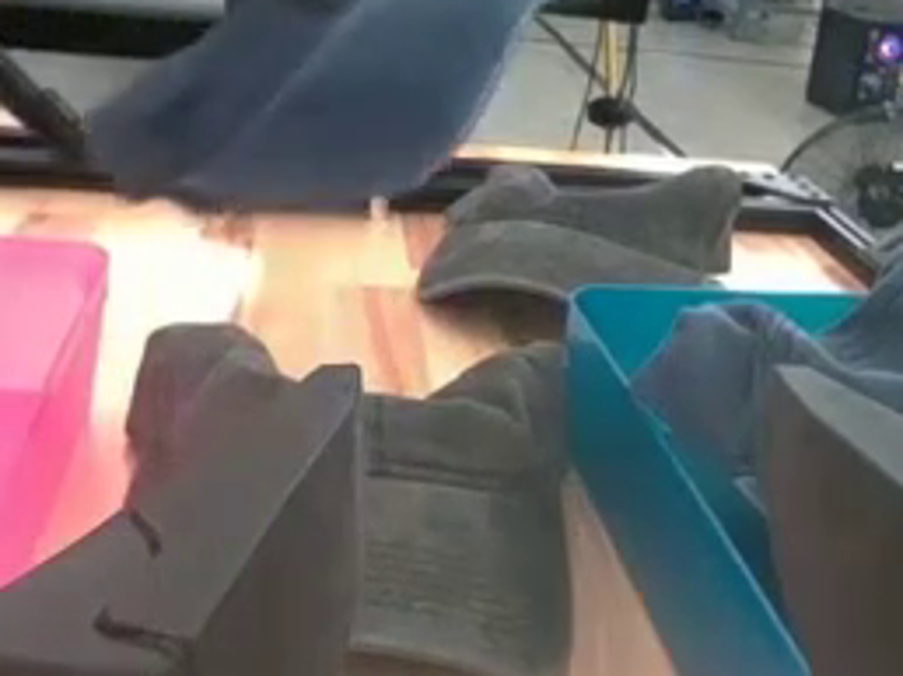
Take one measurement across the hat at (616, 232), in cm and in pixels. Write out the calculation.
Actual size ≈ 17.0 cm
Opposite edges: (449, 232), (729, 232)
Size in the image = 729 − 449 = 280 px
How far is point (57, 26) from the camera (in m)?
1.062
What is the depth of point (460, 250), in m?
0.640
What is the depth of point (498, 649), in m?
0.331
